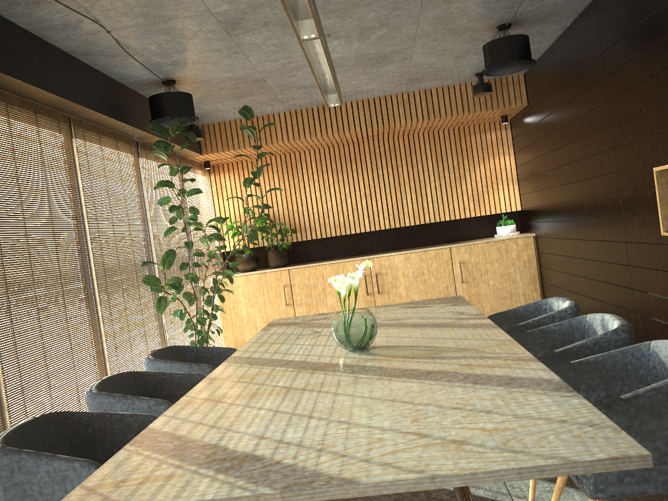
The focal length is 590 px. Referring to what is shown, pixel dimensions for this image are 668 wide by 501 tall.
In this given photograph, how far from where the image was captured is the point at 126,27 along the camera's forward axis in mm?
4585

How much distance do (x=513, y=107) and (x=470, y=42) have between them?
2.09 m

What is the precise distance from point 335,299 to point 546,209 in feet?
10.8

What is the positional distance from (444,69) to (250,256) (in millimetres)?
4041

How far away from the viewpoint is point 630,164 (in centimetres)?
514

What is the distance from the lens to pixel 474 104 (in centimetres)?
821

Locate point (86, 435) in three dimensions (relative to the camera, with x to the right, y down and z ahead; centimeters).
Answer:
(-134, 100, 316)

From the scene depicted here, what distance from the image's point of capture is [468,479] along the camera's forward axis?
1.69 metres

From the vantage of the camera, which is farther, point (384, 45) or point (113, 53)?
point (384, 45)

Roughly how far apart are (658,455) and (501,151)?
7.37m

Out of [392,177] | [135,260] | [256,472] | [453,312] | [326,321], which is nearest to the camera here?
[256,472]

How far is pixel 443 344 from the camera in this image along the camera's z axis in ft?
11.4

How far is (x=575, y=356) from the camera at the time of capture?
3253mm

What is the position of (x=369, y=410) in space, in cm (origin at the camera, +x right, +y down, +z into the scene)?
(15, 66, 240)

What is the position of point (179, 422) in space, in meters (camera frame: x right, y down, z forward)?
(-0.69, 0.77, 2.62)

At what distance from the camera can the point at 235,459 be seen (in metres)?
2.06

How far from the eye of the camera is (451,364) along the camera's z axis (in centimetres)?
297

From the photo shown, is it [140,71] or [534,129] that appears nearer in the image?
[140,71]

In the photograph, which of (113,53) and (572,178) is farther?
(572,178)

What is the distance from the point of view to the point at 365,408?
2445 mm

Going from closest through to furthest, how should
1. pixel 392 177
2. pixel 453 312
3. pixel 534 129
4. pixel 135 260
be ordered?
pixel 453 312, pixel 135 260, pixel 534 129, pixel 392 177

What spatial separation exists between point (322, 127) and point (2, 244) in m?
5.00

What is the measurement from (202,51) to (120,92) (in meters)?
1.12
